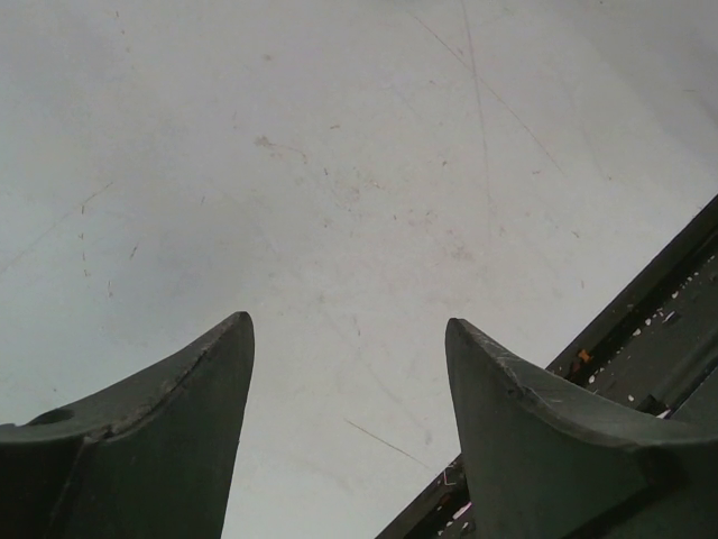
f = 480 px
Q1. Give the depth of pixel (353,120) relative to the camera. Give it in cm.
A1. 37.6

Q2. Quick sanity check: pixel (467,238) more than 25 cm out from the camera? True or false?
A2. true

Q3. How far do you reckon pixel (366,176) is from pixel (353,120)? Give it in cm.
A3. 4.7

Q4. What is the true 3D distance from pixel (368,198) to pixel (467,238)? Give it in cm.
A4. 8.2

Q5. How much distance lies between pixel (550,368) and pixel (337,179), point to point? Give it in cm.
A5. 21.5

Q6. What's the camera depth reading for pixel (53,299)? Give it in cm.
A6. 32.5

